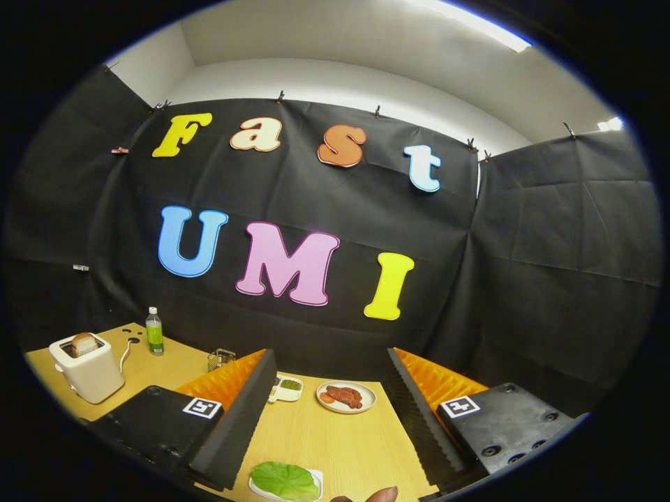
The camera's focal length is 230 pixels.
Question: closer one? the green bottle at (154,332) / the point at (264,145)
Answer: The green bottle at (154,332)

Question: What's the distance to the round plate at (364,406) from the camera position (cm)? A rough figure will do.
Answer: 53 centimeters

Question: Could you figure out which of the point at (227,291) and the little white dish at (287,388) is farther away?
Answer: The point at (227,291)

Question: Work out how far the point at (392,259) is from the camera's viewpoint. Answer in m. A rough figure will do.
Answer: 0.89 meters

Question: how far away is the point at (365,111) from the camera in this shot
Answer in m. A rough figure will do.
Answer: 1.03 meters

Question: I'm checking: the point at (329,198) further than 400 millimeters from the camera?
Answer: Yes

